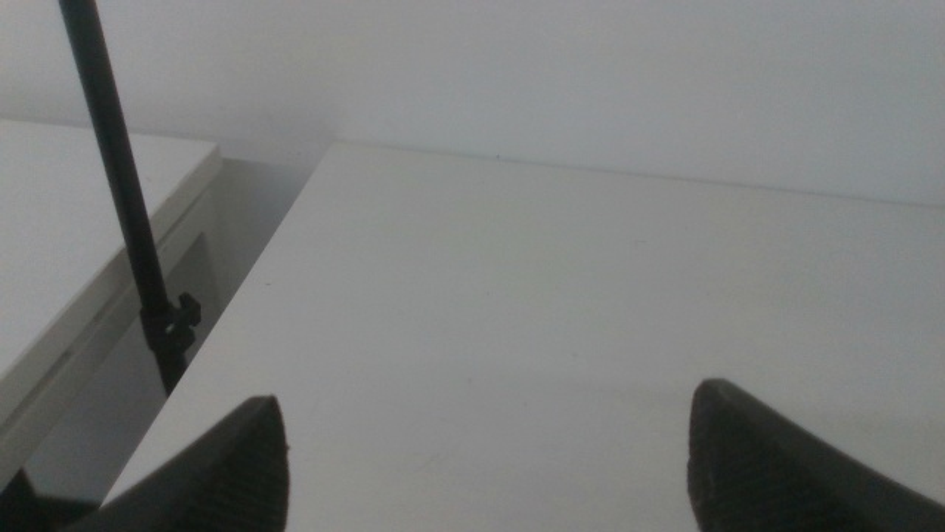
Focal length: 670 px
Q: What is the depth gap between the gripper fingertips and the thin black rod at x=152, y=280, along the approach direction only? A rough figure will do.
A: Roughly 13 inches
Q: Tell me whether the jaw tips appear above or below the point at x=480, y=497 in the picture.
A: Above
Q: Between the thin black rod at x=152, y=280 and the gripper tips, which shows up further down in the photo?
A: The gripper tips
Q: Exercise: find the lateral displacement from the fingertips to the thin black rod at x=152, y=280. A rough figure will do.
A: 9 inches left
